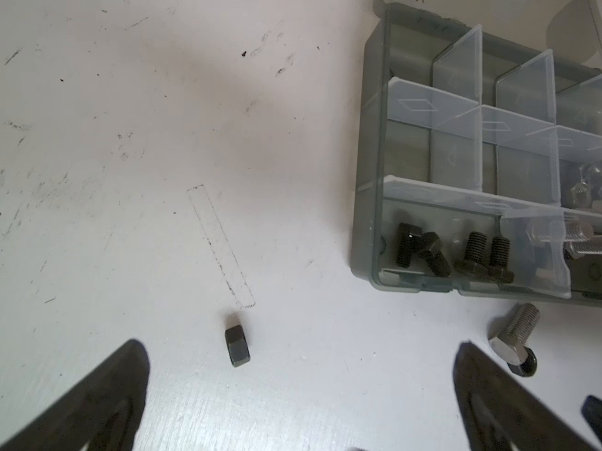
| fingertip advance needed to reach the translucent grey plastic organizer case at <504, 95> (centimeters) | 24 |
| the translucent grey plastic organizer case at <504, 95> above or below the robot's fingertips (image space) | above |
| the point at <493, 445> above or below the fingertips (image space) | below |
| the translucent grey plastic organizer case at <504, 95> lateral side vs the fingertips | right |
